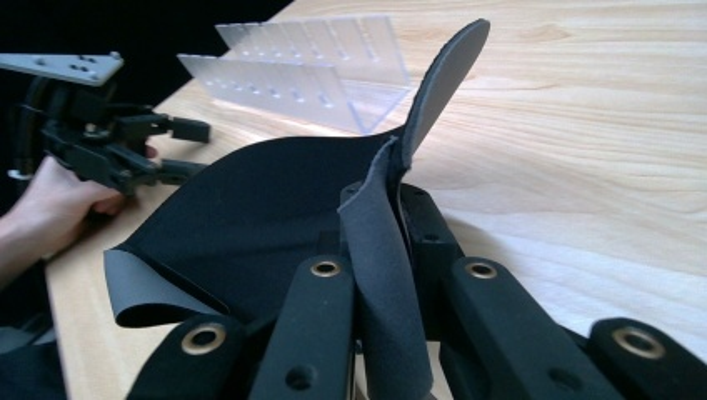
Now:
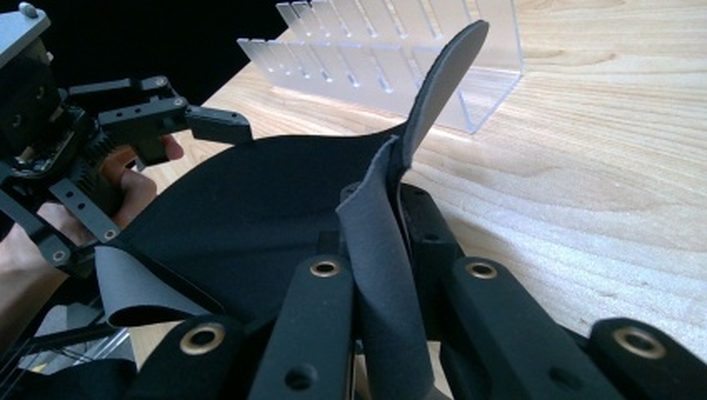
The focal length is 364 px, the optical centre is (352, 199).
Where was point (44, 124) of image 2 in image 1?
moved
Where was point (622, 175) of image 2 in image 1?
[463, 164]
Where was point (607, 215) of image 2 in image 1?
[449, 193]
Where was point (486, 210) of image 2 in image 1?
hidden
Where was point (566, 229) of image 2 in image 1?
hidden
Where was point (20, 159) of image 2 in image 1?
moved
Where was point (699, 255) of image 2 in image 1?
[500, 217]
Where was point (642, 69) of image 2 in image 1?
[489, 85]
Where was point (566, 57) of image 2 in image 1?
hidden
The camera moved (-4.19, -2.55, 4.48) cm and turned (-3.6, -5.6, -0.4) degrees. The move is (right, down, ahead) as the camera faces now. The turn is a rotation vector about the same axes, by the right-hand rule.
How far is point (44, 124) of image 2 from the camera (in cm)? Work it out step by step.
In image 1: it moved, so can't triangulate
Depth by eye ≈ 19.0 cm
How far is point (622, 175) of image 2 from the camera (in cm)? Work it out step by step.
In image 1: (463, 164)
Lens distortion: small
With the camera's turn undone = (463, 164) rotated by (3.6, 5.6, 0.4) degrees = (505, 140)
Parallax in x = 505 - 622 = -117 px
Pixels from centre = 505 - 352 = 153 px
Depth = (focal length × move right - pixels from centre × move ahead) / parallax = (364 × (-4.19) - 153 × 4.48) / (-117) = (-1525.16 - 685.44) / (-117) = -2210.6 / (-117) = 18.9 cm
